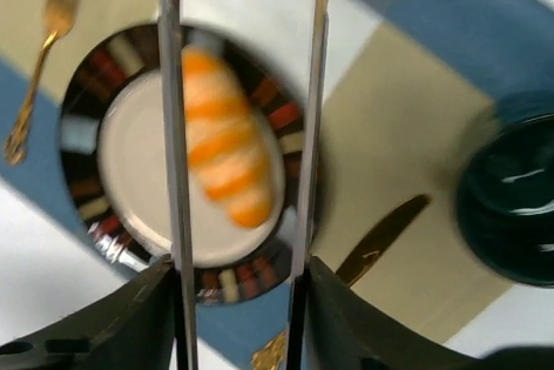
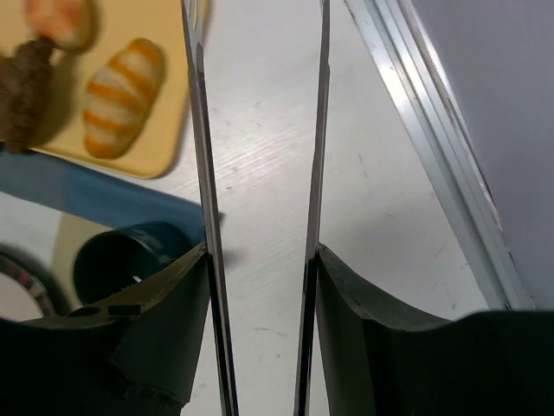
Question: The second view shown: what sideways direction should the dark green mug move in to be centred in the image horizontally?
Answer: right

